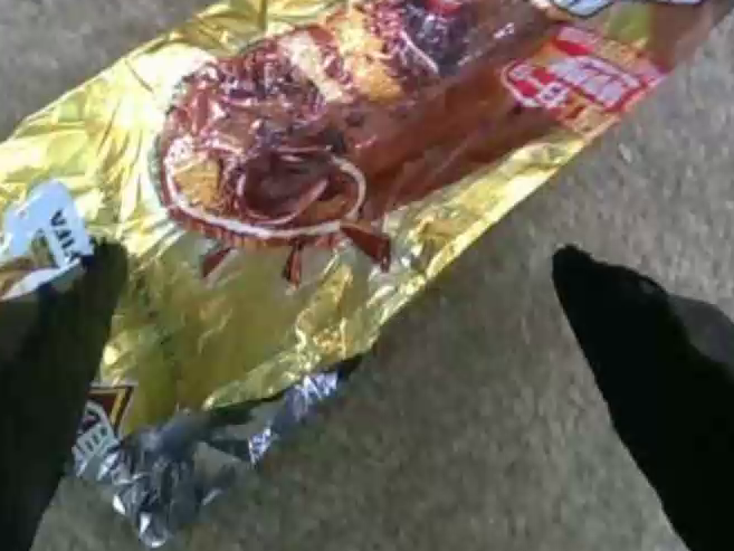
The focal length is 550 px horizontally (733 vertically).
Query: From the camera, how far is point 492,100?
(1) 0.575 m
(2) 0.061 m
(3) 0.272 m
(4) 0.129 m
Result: (4) 0.129 m
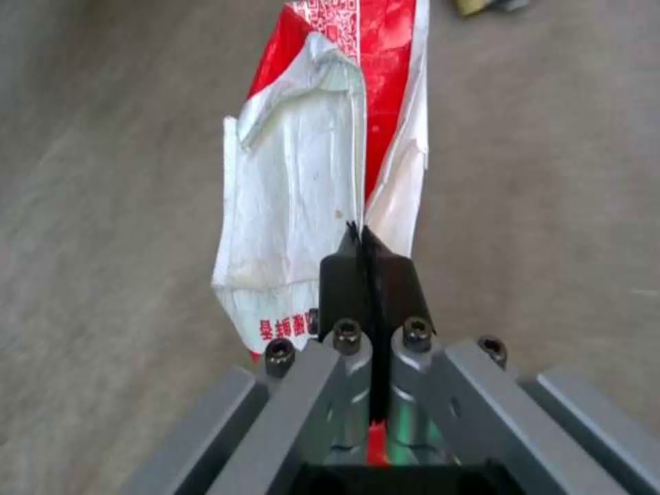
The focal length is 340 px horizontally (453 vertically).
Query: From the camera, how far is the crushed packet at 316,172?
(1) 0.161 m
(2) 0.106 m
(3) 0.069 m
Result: (1) 0.161 m
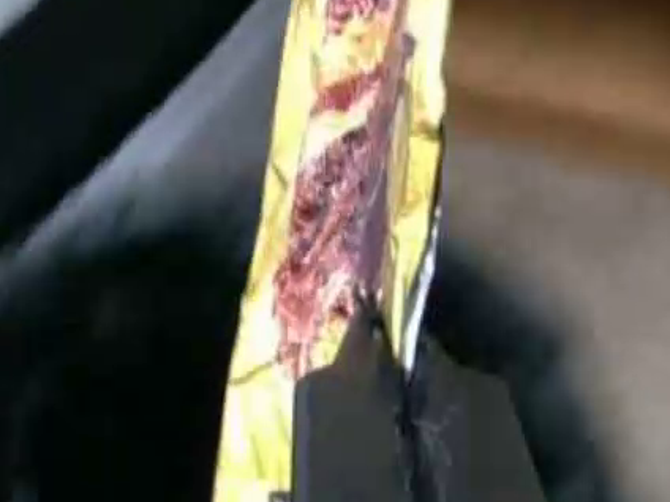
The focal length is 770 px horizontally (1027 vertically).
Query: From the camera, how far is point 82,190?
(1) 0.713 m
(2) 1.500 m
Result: (1) 0.713 m
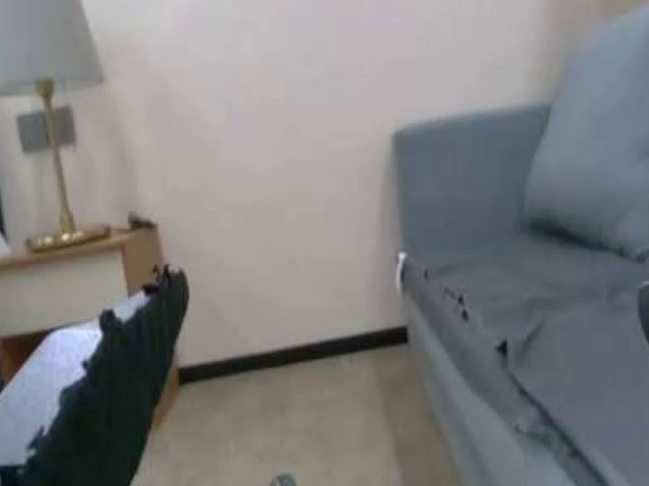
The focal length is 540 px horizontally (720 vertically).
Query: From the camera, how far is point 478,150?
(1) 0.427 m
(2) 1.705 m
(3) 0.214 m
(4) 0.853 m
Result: (2) 1.705 m
